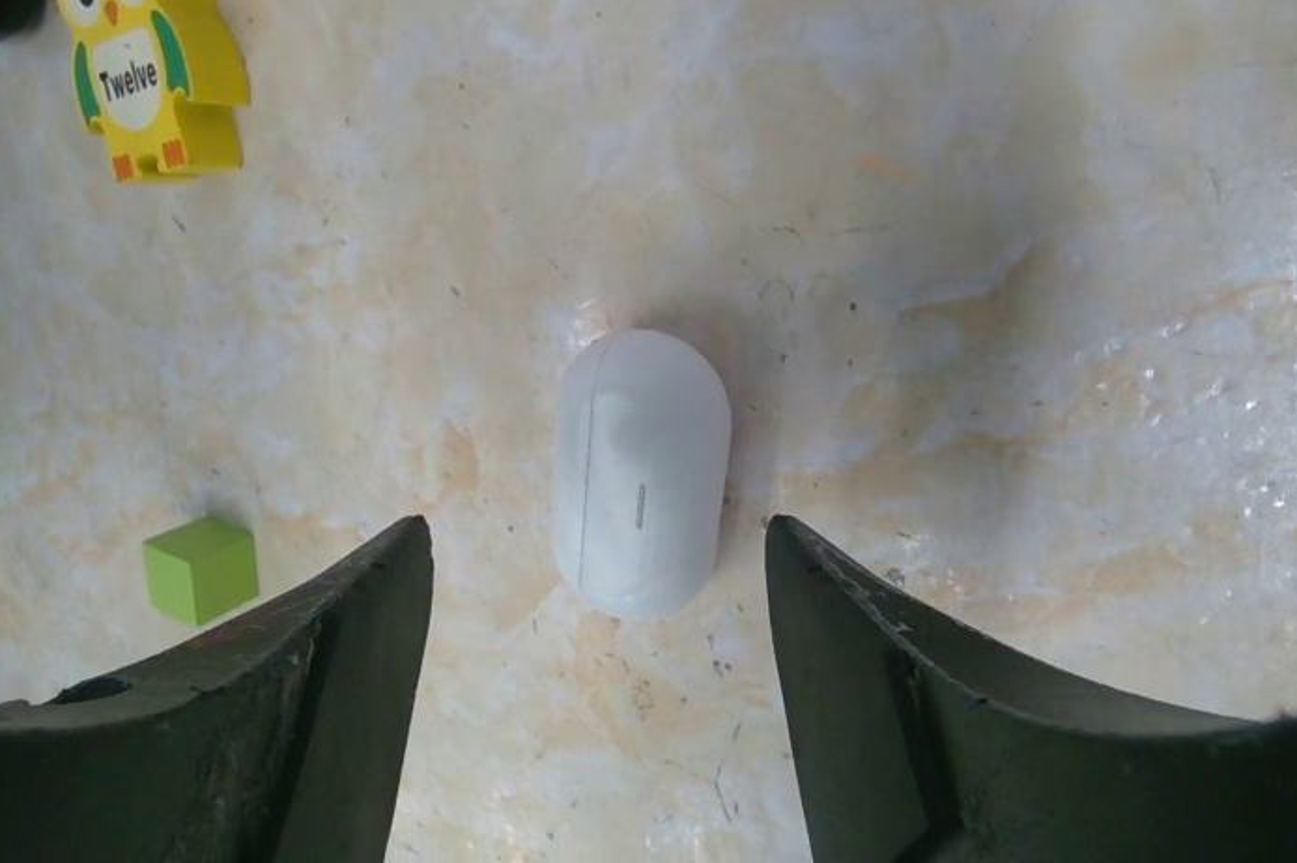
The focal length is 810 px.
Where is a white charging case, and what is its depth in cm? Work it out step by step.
Pixel: (645, 406)
Opposite edges: (632, 619), (649, 332)
Span in the image = sqrt((649 - 632)**2 + (619 - 332)**2) = 288 px
Real span ~ 6.5 cm
Depth = focal length * real span / span in the image = 810 * 6.5 / 288 = 18.3 cm
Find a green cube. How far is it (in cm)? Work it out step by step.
Pixel: (199, 559)
Opposite edges: (149, 592), (253, 550)
Span in the image = sqrt((253 - 149)**2 + (592 - 550)**2) = 112 px
Real span ~ 3.6 cm
Depth = focal length * real span / span in the image = 810 * 3.6 / 112 = 26.0 cm
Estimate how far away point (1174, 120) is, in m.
0.130
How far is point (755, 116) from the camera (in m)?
0.162
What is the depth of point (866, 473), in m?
0.170
